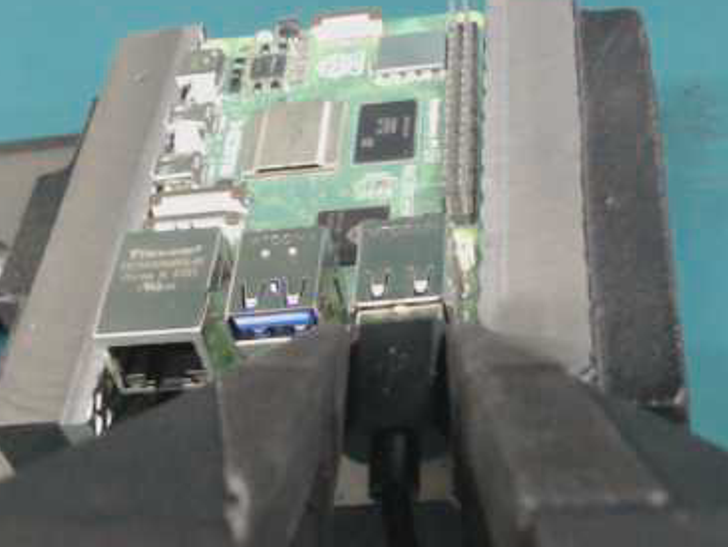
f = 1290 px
What's the depth to the fixed PCB seen at x=337, y=164? Use a full sentence.
Relative to the camera, the fixed PCB seen at x=337, y=164 sits at a depth of 8.8 in.
I'd like the distance from the camera to point x=301, y=170. Tell me briefly.
In camera coordinates, point x=301, y=170 has a depth of 8.8 in.
How far off is point x=174, y=4 from whoever took this picture? Tell me briefly.
The distance between the lens and point x=174, y=4 is 15.0 in.
